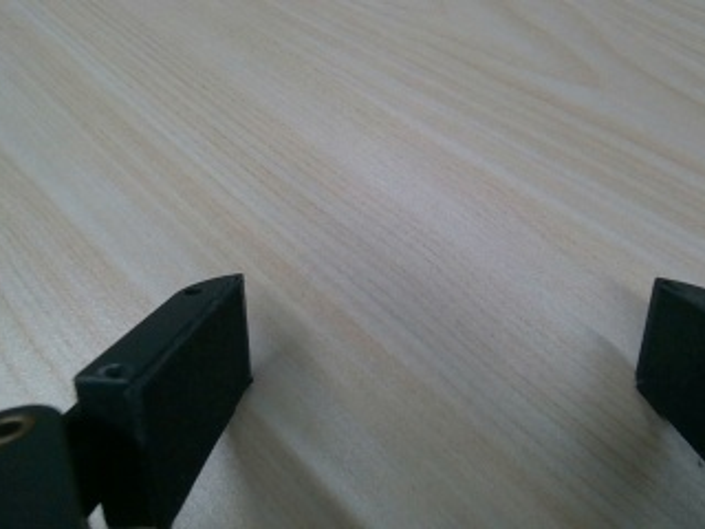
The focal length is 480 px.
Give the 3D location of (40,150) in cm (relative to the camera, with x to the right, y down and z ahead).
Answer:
(-8.5, -3.1, 13.8)

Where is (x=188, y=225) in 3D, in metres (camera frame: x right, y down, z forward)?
(-0.040, -0.010, 0.122)

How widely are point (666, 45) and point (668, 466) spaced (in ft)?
0.424

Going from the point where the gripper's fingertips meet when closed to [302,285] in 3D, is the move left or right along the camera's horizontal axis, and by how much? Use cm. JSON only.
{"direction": "left", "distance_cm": 3.0}

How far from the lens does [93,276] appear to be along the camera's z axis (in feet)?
0.384

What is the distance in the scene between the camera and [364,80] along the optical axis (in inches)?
5.66

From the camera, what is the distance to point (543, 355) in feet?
0.324

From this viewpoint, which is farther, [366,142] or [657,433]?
[366,142]

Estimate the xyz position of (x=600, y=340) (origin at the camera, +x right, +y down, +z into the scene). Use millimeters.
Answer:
(54, 17, 99)

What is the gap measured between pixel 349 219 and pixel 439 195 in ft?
0.079

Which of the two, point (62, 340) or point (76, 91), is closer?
point (62, 340)

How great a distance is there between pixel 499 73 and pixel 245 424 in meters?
0.119

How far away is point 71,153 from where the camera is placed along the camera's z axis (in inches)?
5.39

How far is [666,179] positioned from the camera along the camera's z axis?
119mm

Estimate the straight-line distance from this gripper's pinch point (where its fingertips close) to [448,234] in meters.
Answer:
0.015

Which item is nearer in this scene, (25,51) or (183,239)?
(183,239)

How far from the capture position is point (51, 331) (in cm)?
11.1

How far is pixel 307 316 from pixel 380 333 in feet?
0.055

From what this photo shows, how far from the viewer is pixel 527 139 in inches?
5.05

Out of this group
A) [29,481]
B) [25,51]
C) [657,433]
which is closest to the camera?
[29,481]

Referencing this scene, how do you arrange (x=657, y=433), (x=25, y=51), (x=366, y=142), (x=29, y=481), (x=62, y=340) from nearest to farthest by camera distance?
(x=29, y=481)
(x=657, y=433)
(x=62, y=340)
(x=366, y=142)
(x=25, y=51)

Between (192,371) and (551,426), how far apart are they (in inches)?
2.67

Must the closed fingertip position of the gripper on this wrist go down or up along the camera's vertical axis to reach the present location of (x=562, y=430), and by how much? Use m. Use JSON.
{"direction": "down", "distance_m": 0.026}

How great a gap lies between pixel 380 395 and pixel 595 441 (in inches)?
1.71

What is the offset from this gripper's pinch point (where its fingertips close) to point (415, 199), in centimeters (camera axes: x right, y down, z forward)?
(-0.3, -2.3, 1.0)

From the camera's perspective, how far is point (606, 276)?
4.19 inches

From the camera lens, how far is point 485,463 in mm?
89
